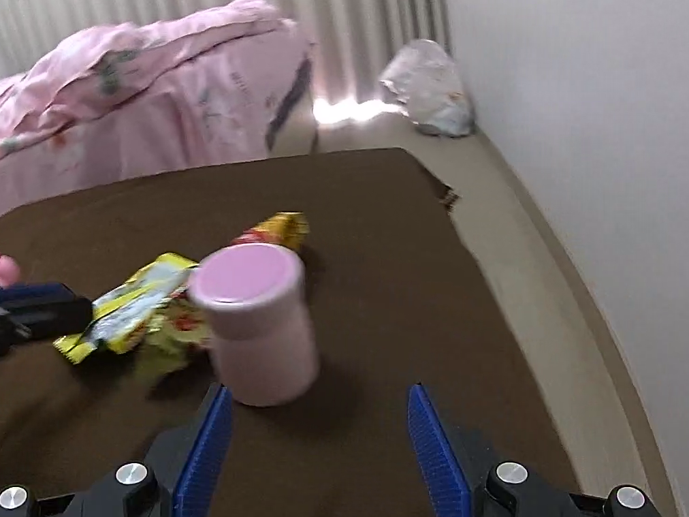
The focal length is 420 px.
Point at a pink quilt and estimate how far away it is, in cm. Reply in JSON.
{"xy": [116, 103], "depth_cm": 49.2}
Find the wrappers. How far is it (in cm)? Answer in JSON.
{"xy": [143, 307], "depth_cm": 24.6}
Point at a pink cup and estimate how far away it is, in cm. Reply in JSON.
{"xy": [262, 321], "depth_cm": 17.5}
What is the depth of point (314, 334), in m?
0.25
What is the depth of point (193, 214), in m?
0.38
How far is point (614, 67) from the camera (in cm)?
54.8
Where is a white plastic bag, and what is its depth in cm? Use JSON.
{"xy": [429, 89], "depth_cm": 160.2}
